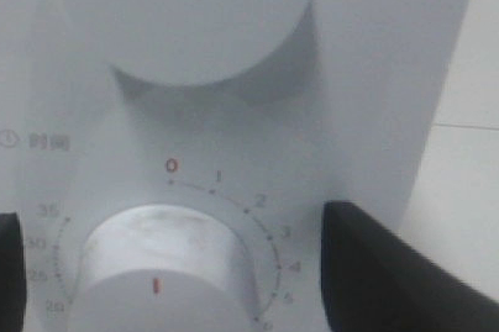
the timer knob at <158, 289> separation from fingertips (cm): 0.9
